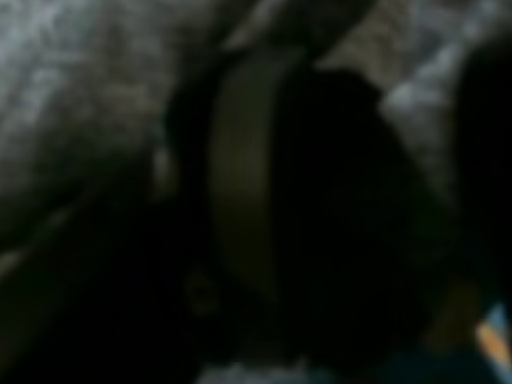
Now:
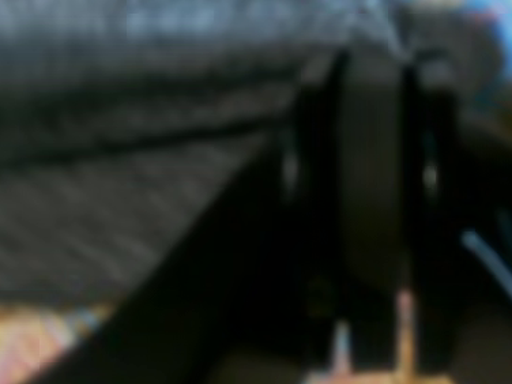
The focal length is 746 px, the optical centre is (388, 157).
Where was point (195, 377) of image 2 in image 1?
on the gripper
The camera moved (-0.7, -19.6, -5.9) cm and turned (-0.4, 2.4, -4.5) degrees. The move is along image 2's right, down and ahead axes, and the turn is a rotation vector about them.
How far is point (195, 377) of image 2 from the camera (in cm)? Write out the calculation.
In image 1: it moves with the camera, so can't triangulate
Depth by eye ≈ 6.5 cm
